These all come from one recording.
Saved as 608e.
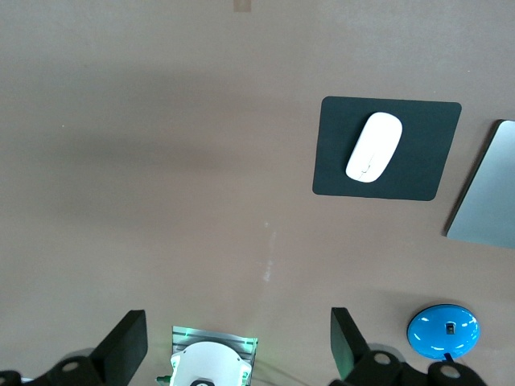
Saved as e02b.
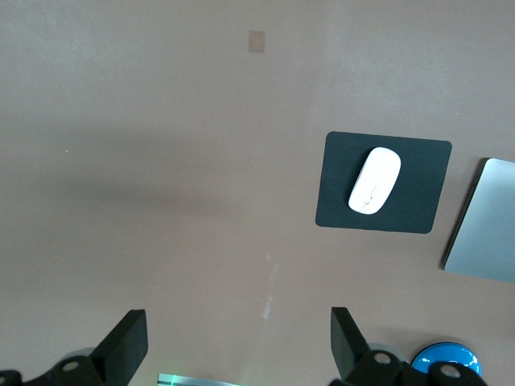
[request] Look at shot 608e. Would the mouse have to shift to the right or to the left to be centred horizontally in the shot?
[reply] left
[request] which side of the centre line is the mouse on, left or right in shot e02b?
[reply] right
